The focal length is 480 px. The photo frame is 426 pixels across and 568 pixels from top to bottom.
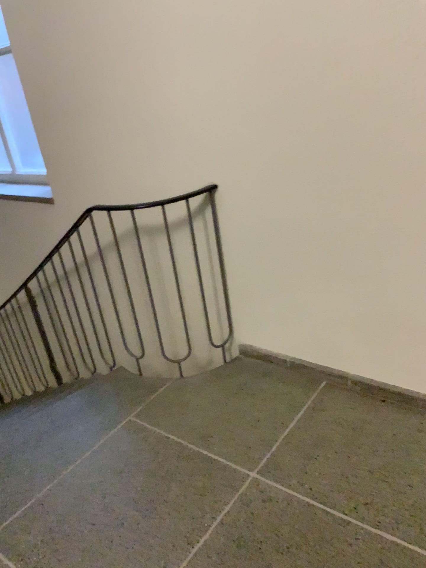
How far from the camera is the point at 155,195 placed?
2.48m

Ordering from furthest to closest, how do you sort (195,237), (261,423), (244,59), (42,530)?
1. (195,237)
2. (261,423)
3. (244,59)
4. (42,530)

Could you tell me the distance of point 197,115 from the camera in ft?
6.84

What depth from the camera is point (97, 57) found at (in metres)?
2.31

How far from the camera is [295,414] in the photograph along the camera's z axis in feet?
6.64

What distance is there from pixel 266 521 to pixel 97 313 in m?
1.55

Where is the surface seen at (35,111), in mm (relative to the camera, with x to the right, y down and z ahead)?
(-1041, -984, 2803)

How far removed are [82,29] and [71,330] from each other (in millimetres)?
1736

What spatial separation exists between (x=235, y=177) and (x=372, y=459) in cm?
127

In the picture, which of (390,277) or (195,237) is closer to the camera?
(390,277)

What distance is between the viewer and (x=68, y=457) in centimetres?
199

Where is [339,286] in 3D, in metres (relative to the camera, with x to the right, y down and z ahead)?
(0.54, 0.04, 2.00)

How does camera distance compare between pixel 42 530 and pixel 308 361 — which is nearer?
pixel 42 530

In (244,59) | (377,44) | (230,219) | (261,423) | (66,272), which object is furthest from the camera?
(66,272)

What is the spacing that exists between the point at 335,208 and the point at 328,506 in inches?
42.4

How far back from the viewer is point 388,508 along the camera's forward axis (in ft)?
5.12

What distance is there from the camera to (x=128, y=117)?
7.70 ft

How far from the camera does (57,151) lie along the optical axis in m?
2.83

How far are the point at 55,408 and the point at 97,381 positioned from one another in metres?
0.28

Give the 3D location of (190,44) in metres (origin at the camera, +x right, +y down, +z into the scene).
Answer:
(-0.09, -0.96, 1.96)

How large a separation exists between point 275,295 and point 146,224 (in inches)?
33.5

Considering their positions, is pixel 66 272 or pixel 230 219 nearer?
pixel 230 219

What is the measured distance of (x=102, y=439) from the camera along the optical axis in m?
2.06
